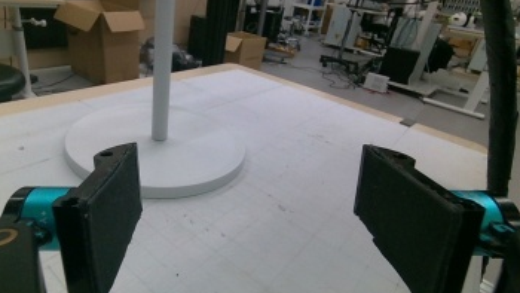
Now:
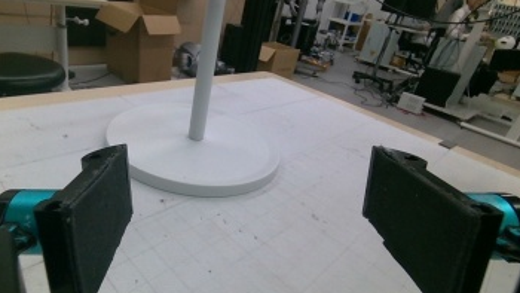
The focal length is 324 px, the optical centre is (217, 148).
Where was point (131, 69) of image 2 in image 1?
[97, 68]
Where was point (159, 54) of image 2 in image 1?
[125, 51]
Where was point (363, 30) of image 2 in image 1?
[326, 14]
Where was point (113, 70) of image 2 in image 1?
[78, 71]
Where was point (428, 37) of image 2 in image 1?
[388, 18]
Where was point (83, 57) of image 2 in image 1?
[45, 59]
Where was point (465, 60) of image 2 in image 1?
[423, 37]
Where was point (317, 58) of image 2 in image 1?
[284, 45]
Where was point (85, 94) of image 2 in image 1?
[42, 101]
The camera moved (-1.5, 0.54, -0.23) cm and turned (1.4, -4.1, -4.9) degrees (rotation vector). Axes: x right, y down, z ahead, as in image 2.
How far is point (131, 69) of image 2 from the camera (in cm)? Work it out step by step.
Match in image 1: (97, 68)
Lens distortion: small
Without the rotation = (97, 68) rotated by (-1.4, 4.1, 4.9) degrees = (130, 69)
Shift in x = 130 - 131 = -1 px, too small to triangulate
Estimated depth: about 236.7 cm
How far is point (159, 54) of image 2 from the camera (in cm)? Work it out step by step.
Match in image 1: (125, 51)
Lens distortion: small
Without the rotation = (125, 51) rotated by (-1.4, 4.1, 4.9) degrees = (158, 55)
Shift in x = 158 - 159 = -1 px, too small to triangulate
Estimated depth: about 233.3 cm
